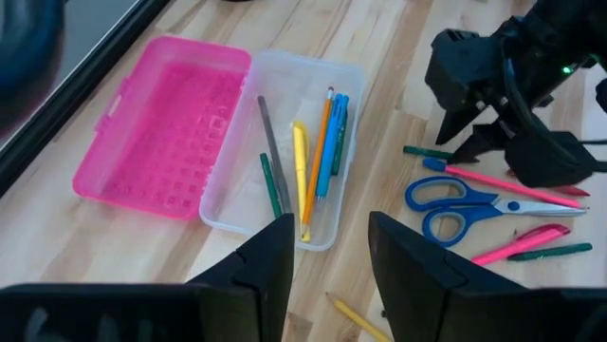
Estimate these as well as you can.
Q: How far left/right must the TCP travel to sit in line with the supply box near (284, 151)?
A: Taken left-right from the claw, the supply box near (284, 151) is located 3.6cm left.
Q: In gripper-forward terms, how far away is the orange pencil near (316, 161) from the tips?
A: The remaining forward travel before the fingers are even with the orange pencil near (316, 161) is 22.3cm.
Q: What's the remaining forward stroke to the supply box near (284, 151)?
A: Along where the gripper points, the separation between its tips and the supply box near (284, 151) is 24.2cm.
Q: does the gripper's pointing line pass within 3cm of the orange pencil near (316, 161)
A: no
